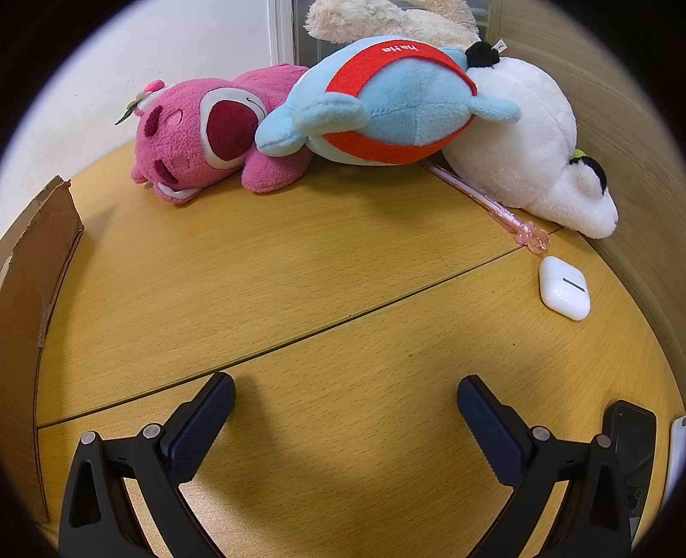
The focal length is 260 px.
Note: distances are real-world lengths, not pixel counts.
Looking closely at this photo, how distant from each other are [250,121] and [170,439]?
0.221m

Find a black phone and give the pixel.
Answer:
(633, 442)

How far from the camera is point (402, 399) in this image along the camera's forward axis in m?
0.105

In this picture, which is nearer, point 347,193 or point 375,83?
point 375,83

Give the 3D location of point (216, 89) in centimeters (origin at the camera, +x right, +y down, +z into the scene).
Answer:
(-10.8, -17.4, 15.0)

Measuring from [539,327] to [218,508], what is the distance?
0.622 feet

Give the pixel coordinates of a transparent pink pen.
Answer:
(491, 204)

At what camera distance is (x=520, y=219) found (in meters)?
0.163

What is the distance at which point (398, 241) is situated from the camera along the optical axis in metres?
0.164

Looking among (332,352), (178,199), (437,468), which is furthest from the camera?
(178,199)

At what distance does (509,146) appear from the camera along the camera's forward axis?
0.133 m

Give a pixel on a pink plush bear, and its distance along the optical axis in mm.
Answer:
(197, 137), 151 mm

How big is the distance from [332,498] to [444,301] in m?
0.110

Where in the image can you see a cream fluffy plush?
[386, 19]

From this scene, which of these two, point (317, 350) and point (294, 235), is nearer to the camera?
point (317, 350)

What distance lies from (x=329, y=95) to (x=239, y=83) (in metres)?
0.161

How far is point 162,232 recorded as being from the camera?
0.176 m

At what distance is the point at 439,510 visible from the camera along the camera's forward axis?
77 mm

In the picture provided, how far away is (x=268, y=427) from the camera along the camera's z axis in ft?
0.322

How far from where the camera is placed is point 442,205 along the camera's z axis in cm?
19.0

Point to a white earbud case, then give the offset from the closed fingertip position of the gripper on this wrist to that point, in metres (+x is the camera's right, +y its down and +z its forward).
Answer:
(563, 287), offset (0.133, -0.043, -0.008)

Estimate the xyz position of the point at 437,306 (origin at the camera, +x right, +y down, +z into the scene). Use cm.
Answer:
(4.9, 0.5, 13.4)
